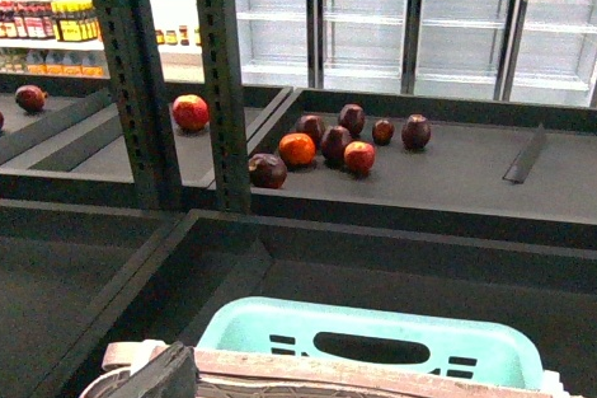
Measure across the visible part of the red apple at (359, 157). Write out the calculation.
Actual size ≈ 7.8 cm
Opposite edges: (344, 152), (373, 162)
Size in pixels = √((373 - 344)² + (162 - 152)²) = 31 px
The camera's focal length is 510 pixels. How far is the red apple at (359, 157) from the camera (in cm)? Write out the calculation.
Depth = focal length × actual size / size in pixels = 510 × 7.8 / 31 = 128.3 cm
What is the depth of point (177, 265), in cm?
81.1
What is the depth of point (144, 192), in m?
0.897
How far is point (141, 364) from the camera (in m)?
0.265
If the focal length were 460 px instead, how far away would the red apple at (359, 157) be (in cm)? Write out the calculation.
Depth = focal length × actual size / size in pixels = 460 × 7.8 / 31 = 115.7 cm
